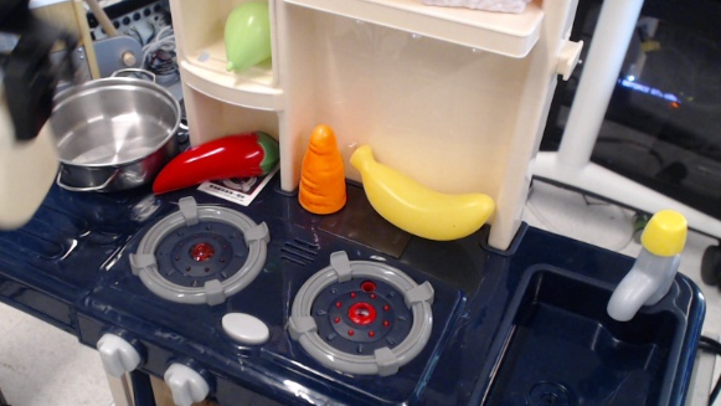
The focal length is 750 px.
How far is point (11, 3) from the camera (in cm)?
35.8
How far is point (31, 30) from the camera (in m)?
0.347
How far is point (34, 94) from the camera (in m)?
0.366
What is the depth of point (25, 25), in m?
0.348
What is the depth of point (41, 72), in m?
0.365
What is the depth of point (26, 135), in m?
0.388
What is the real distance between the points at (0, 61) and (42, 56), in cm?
2.1
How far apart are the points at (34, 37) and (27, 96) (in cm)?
3.1
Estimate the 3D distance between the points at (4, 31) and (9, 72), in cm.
2.0
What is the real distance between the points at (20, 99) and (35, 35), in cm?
3.7
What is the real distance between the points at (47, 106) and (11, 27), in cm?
6.0
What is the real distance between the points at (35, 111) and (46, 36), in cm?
4.4
